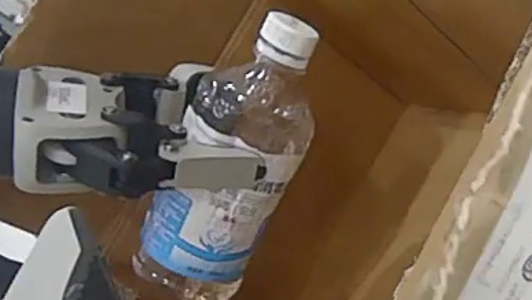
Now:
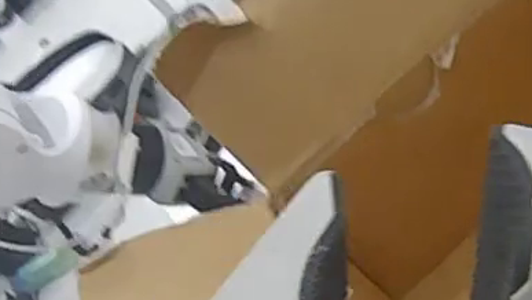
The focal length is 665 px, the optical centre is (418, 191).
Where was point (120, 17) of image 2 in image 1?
hidden
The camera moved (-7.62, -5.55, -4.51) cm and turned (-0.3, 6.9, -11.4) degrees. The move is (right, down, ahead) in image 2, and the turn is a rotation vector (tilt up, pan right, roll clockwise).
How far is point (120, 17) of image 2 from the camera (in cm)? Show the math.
Match in image 1: hidden, so can't triangulate
Depth by eye ≈ 318.7 cm
